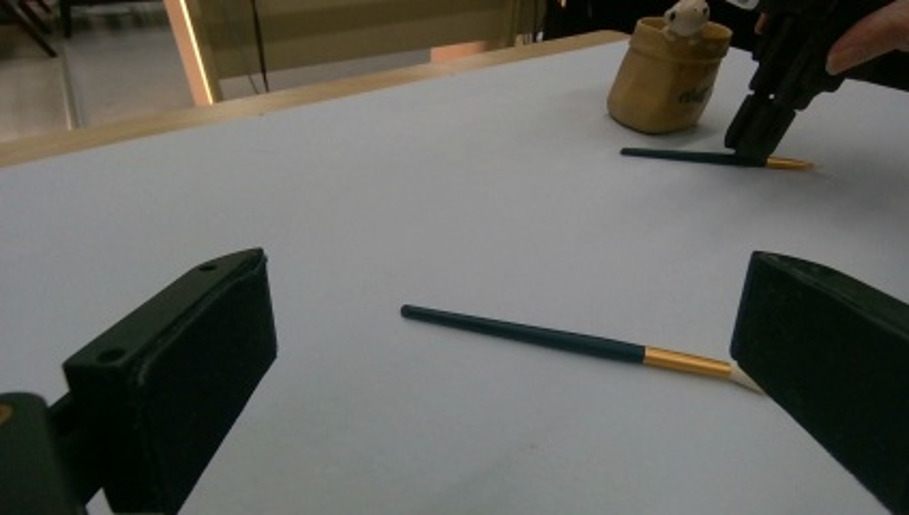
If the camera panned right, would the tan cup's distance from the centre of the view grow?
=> No.
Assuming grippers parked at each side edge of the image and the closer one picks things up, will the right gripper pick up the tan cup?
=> Yes.
